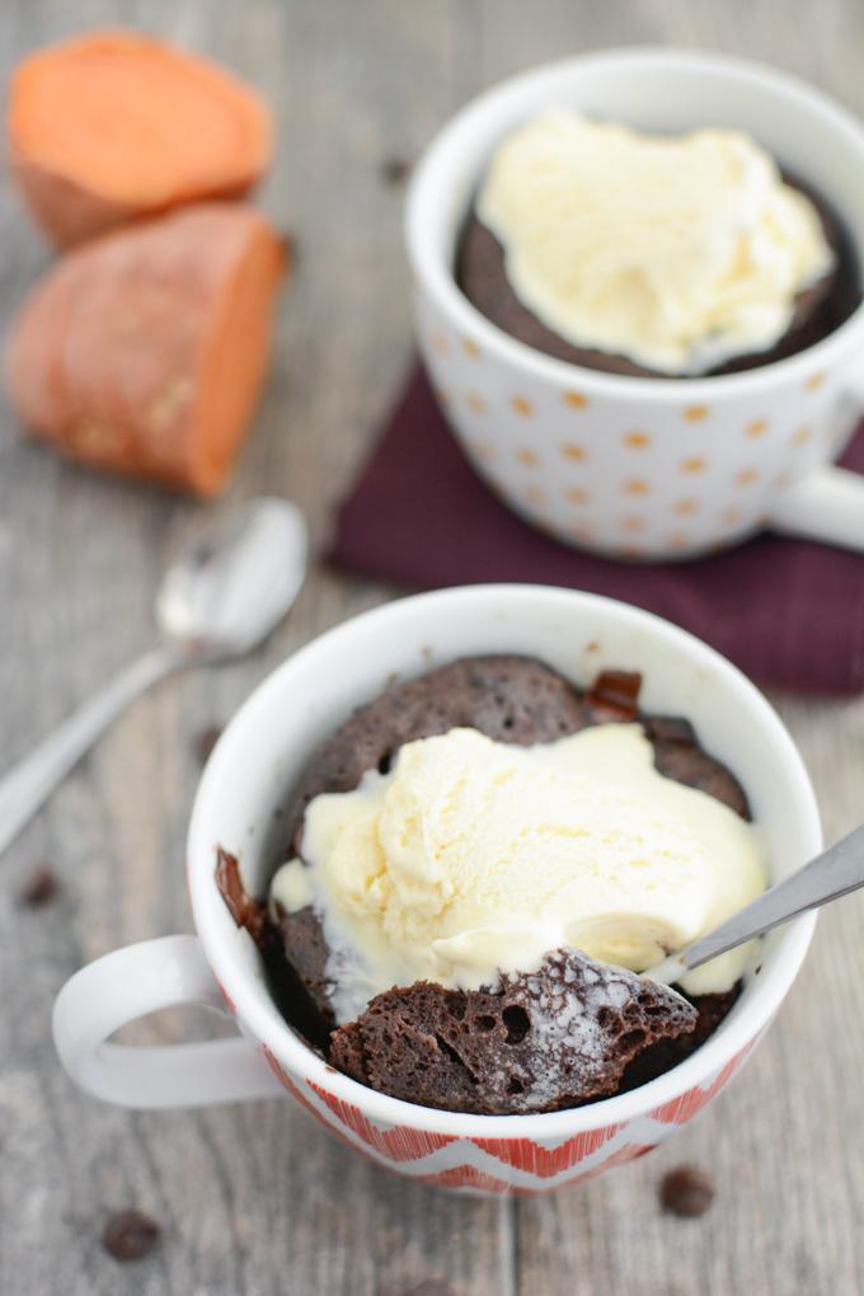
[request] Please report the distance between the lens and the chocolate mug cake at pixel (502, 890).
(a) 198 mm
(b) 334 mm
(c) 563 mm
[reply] (b)
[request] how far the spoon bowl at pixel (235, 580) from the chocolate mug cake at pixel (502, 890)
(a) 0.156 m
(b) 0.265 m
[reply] (a)
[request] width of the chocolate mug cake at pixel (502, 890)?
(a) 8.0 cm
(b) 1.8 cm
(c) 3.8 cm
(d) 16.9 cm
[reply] (a)
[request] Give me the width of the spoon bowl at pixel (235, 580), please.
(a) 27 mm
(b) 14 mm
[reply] (a)
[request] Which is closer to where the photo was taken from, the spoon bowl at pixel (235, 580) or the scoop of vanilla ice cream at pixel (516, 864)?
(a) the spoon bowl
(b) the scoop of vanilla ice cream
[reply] (b)
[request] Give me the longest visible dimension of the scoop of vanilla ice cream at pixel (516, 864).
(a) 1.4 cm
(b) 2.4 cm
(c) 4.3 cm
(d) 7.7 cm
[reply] (d)
